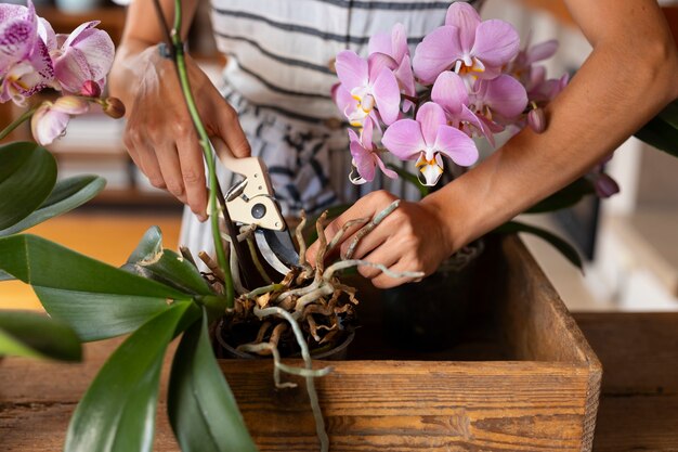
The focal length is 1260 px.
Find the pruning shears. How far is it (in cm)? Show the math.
Location: (257, 214)
Opposite edges: (219, 139), (282, 274)
Apparent span = sqrt((282 - 219)^2 + (274 - 139)^2) = 149 px
True span ≈ 12.9 cm
Depth = focal length * true span / apparent span = 1260 * 12.9 / 149 = 109.1 cm
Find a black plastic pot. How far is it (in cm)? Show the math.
Location: (432, 305)
Opposite edges: (393, 344), (482, 244)
Apparent span = sqrt((482 - 393)^2 + (344 - 244)^2) = 134 px
True span ≈ 13.2 cm
Depth = focal length * true span / apparent span = 1260 * 13.2 / 134 = 124.1 cm
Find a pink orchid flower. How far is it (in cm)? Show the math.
Location: (430, 142)
Opposite edges: (387, 129), (477, 157)
Apparent span = sqrt((477 - 387)^2 + (157 - 129)^2) = 94 px
True span ≈ 7.9 cm
Depth = focal length * true span / apparent span = 1260 * 7.9 / 94 = 105.9 cm
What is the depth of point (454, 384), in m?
1.00
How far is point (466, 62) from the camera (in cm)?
106.1
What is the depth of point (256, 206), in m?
1.08
